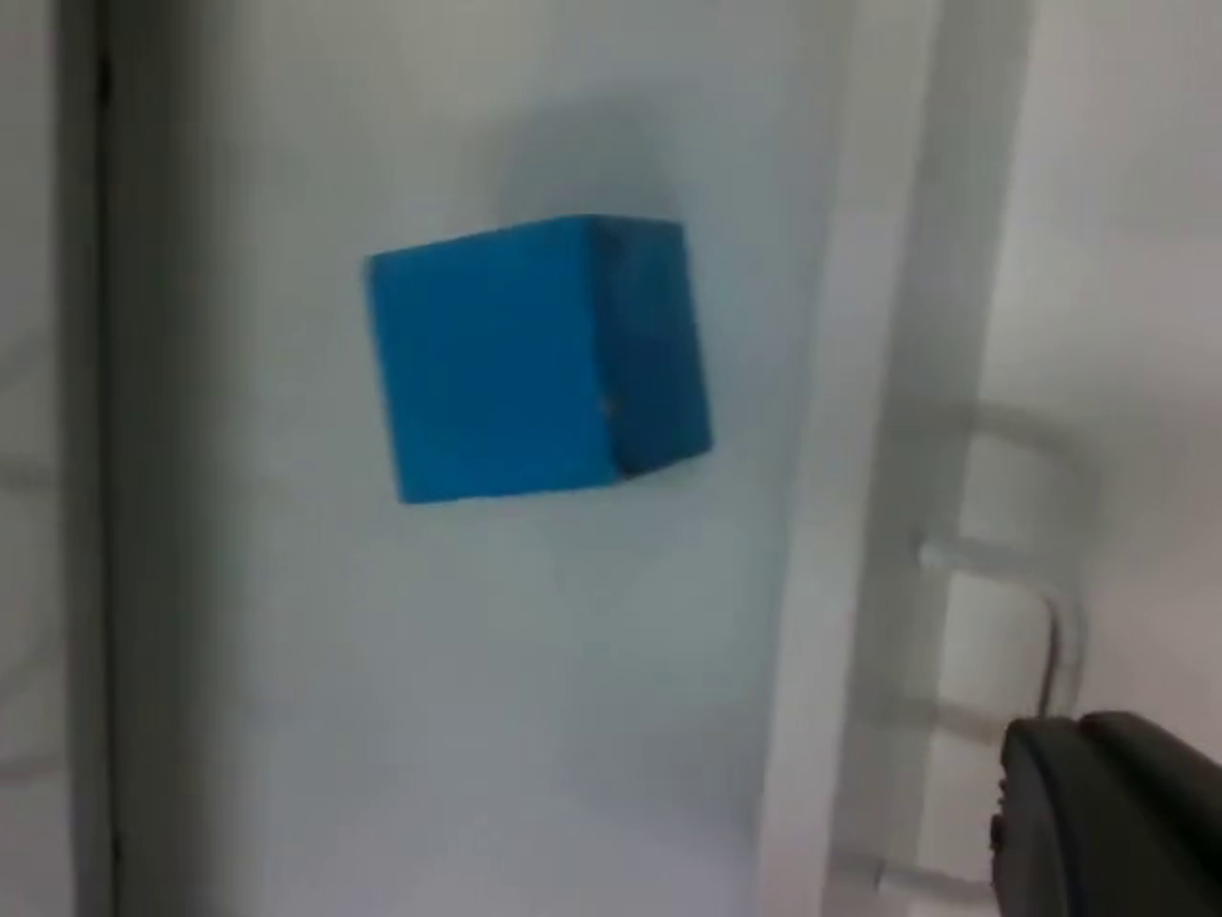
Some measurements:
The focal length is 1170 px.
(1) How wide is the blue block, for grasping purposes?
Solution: 6.9 cm.
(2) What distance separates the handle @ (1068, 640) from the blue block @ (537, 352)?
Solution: 11.5 cm.
